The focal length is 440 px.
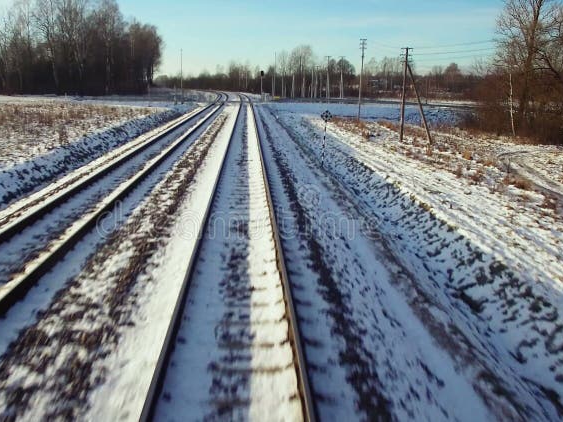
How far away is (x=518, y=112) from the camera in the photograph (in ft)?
112

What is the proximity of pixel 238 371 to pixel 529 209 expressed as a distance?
9494 millimetres

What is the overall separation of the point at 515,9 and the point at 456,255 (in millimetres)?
30902

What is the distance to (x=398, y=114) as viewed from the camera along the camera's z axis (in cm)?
5532

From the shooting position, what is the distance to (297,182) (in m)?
13.0

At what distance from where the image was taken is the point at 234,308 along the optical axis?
5299mm

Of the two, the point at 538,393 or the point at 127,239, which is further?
the point at 127,239

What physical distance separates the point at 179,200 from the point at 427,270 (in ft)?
17.8

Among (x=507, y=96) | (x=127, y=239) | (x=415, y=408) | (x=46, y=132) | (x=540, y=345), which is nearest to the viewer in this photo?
(x=415, y=408)

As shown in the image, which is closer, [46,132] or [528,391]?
[528,391]

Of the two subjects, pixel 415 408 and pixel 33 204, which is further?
pixel 33 204

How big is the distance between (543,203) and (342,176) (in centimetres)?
616

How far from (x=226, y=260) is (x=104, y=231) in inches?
99.0

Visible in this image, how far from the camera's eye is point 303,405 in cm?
357

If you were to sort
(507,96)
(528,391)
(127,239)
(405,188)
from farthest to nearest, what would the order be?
(507,96) → (405,188) → (127,239) → (528,391)

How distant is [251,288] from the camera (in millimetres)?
5857

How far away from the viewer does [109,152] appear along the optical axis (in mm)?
17152

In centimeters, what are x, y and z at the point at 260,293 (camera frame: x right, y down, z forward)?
(-28, 106, 571)

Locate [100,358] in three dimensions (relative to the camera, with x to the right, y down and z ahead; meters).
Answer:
(-1.74, 1.42, 4.14)

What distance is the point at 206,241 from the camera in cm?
743

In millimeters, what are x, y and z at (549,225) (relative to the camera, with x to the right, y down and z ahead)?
(5613, 306, 9811)

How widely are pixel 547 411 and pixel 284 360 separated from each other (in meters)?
2.71

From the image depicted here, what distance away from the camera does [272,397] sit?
3.85 metres
